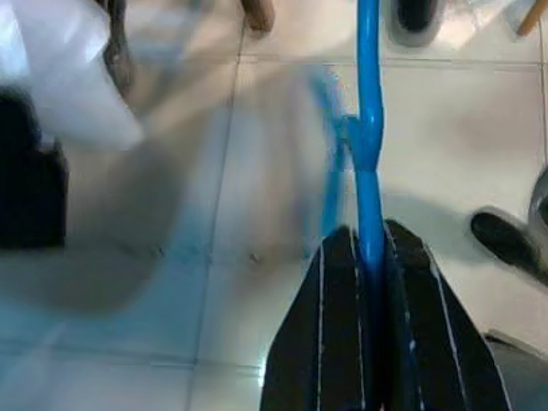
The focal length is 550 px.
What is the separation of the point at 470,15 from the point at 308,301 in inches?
40.42

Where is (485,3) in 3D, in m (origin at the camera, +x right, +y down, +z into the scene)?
(0.395, -0.379, 0.973)

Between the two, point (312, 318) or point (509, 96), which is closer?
point (312, 318)

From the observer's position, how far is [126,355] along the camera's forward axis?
0.904m

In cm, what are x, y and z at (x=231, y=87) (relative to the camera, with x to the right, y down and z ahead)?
(-7.7, -21.5, 100.1)

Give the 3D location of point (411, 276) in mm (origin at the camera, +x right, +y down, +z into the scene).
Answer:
(21, 11, 82)

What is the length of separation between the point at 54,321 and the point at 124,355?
5.19 inches

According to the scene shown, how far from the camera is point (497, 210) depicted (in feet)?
2.749

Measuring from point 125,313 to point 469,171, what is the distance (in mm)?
602

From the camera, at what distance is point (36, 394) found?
91.0cm

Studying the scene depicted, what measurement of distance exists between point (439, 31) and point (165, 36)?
0.523 metres

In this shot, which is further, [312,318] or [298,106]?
[298,106]

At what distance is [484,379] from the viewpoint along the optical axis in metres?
0.069

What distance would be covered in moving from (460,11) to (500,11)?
74 millimetres

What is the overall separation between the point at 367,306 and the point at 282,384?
2.0 cm

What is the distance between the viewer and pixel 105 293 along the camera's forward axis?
3.045 feet

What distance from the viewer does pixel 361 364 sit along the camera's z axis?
7.2 cm

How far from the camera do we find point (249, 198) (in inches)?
36.42

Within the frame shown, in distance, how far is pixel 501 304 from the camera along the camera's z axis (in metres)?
0.805

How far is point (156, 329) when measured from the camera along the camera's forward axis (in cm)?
90.2
